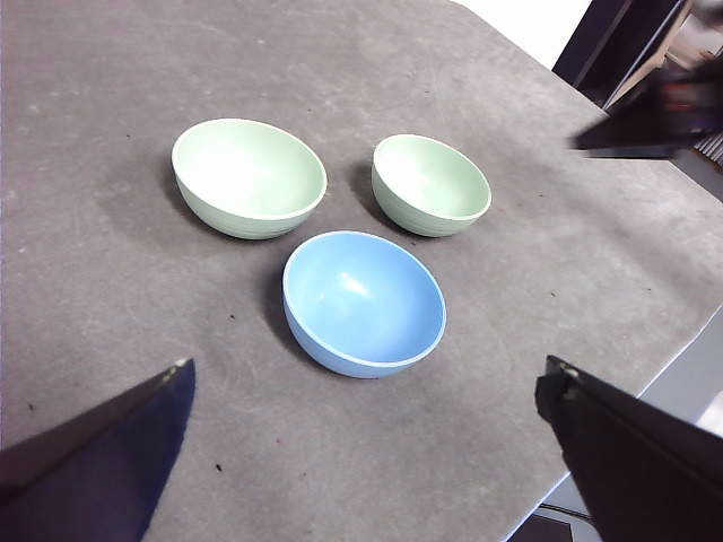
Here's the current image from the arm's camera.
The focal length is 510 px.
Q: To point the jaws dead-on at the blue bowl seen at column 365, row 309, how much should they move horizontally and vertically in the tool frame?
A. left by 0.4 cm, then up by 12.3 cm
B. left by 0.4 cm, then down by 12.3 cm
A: B
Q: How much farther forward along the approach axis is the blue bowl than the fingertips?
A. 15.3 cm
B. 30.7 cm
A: B
